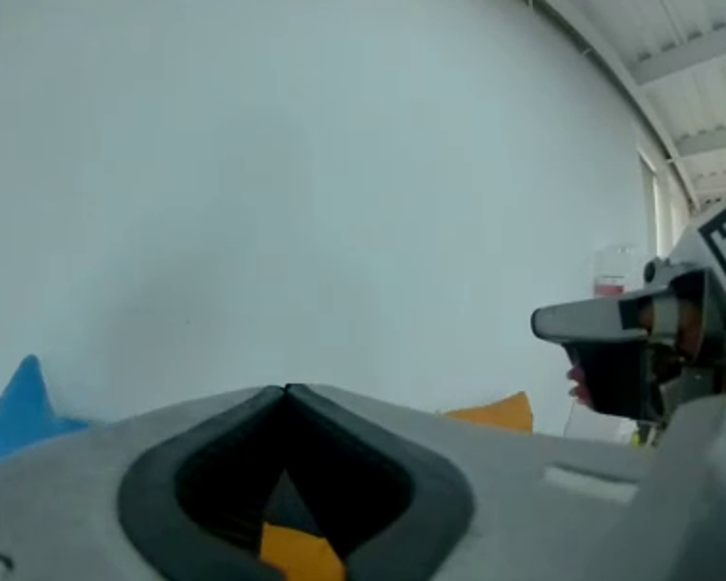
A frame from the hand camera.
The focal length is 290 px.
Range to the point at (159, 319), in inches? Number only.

20.6

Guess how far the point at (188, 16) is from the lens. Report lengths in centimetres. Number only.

45.5

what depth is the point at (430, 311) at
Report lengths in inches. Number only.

33.6

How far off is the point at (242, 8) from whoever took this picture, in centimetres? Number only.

52.1

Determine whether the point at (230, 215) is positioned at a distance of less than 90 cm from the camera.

Yes

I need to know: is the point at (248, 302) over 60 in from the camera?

No

